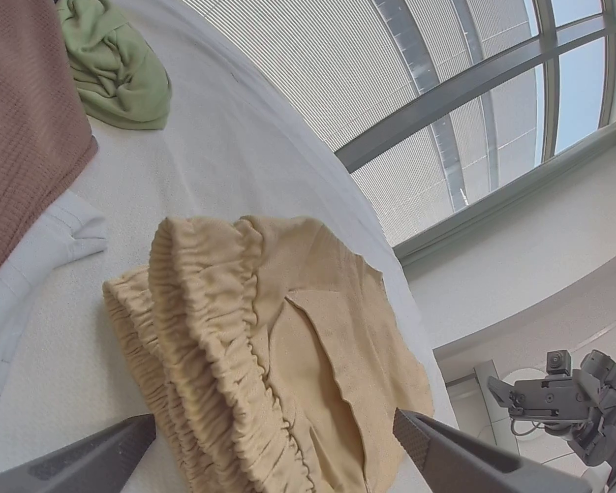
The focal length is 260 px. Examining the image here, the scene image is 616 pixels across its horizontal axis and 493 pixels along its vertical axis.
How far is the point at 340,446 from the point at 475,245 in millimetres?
2260

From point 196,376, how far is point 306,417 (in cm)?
5.6

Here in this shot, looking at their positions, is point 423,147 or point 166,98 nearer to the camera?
point 166,98

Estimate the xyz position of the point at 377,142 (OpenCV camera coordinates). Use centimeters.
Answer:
(39.9, -59.1, 142.2)

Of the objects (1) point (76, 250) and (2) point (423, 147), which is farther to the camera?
(2) point (423, 147)

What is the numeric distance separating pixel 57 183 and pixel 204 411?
105 millimetres

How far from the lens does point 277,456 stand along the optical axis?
2.32 inches

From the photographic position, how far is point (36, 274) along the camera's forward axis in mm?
56

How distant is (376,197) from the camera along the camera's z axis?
1.760 metres

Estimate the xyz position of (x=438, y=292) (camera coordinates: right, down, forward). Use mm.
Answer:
(1064, 341, 1967)

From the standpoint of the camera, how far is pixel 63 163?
0.079 m

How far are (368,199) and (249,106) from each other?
1.436 m

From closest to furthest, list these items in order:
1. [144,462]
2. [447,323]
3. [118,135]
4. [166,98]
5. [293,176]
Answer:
[144,462], [118,135], [166,98], [293,176], [447,323]

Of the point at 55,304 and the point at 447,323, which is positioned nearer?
the point at 55,304

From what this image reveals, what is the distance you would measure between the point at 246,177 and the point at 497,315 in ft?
7.021

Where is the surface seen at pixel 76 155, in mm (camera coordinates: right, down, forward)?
(-104, -48, 88)

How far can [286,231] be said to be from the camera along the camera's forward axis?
0.104 metres

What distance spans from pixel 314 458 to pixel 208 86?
392 millimetres

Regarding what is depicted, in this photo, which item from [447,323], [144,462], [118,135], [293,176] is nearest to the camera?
[144,462]

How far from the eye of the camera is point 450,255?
2.004 metres

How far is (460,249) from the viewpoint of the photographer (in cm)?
197.5

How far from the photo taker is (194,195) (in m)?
0.165

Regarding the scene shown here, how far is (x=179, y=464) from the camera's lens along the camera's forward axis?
0.223 ft
